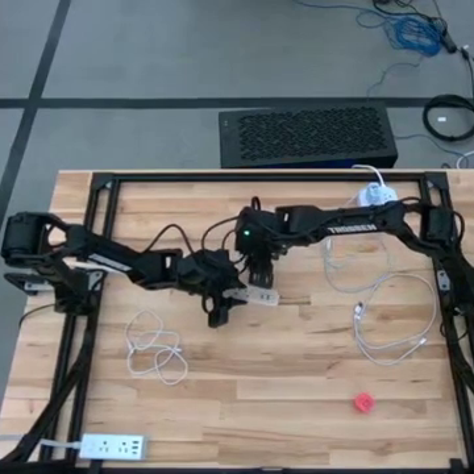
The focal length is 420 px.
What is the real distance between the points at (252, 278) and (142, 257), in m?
0.24
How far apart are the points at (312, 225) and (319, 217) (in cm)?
2.0
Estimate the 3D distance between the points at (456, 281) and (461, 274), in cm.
3.7
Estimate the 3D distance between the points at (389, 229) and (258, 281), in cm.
32.5
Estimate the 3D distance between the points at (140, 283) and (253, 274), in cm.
24.5
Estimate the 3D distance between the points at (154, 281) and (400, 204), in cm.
49.0
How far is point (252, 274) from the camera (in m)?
0.94
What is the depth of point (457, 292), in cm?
89.8
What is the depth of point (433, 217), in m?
0.73
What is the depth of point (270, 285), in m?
0.95
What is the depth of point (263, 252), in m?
0.94
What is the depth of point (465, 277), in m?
0.85
